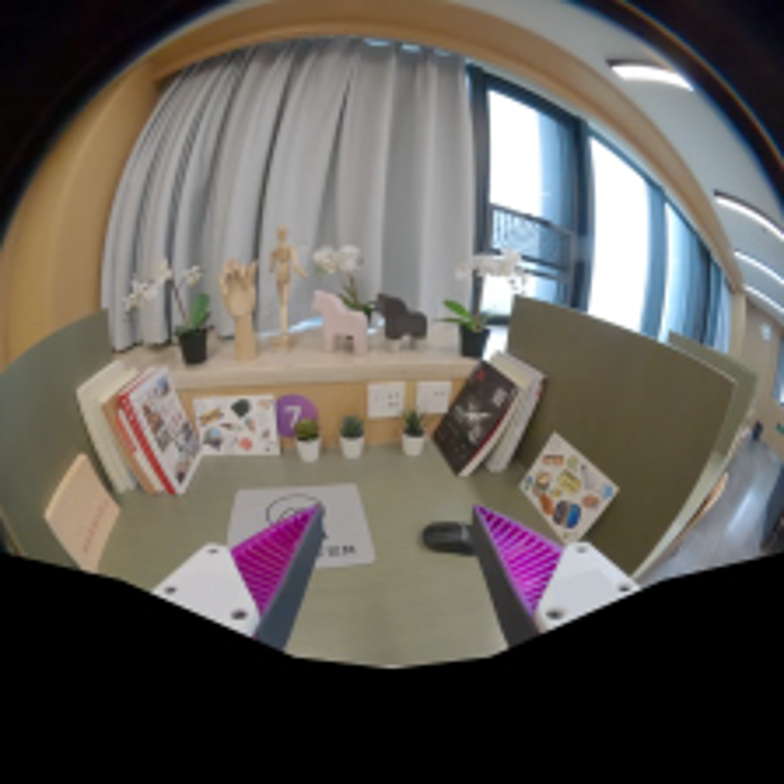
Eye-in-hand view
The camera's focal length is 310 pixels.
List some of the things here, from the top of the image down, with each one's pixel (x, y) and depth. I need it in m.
wooden mannequin figure: [281, 260], 0.695 m
white orchid plant: [344, 264], 0.728 m
white orchid plant: [509, 264], 0.608 m
wooden mannequin figure: [236, 281], 0.594 m
white orchid plant: [141, 295], 0.515 m
black horse figurine: [397, 313], 0.719 m
pink horse figurine: [337, 320], 0.708 m
book: [530, 383], 0.585 m
purple round sign: [288, 407], 0.676 m
book: [155, 414], 0.479 m
book: [474, 421], 0.669 m
book: [229, 425], 0.646 m
small potted plant: [351, 432], 0.691 m
small potted plant: [306, 432], 0.663 m
small potted plant: [414, 435], 0.725 m
book: [561, 484], 0.513 m
black computer mouse: [442, 537], 0.458 m

